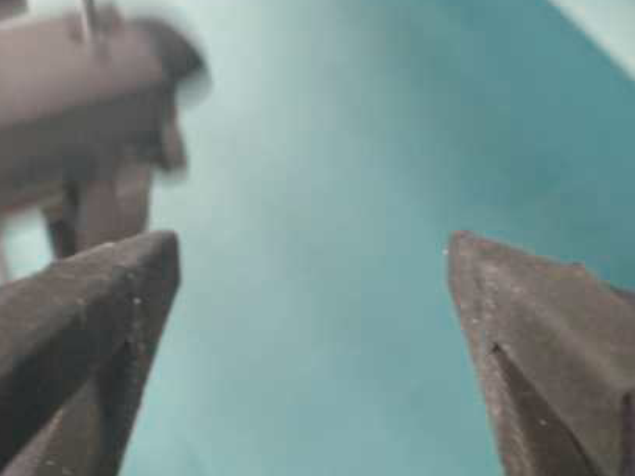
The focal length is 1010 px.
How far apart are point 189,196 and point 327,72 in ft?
0.396

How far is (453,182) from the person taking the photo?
55.7 cm

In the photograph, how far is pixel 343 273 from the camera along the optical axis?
0.520 meters

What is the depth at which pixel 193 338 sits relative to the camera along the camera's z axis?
0.496 meters

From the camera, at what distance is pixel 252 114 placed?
1.904ft

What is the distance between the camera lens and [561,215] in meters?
0.546

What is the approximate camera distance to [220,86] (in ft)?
1.941

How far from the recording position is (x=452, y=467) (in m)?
0.460

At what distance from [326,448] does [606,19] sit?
343 millimetres

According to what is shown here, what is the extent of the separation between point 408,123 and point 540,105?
8.1cm

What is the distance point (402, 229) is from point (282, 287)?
0.073 meters

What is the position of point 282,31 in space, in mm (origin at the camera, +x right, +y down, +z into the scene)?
(-21, -126, 620)

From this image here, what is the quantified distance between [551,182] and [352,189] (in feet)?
0.364

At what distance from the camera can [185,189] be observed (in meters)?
0.548

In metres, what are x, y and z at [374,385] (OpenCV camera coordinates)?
(0.027, 0.070, 0.483)

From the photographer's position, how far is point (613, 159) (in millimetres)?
571

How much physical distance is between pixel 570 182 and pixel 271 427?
0.220m

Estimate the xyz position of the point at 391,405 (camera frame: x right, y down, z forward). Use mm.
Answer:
(35, 79, 477)
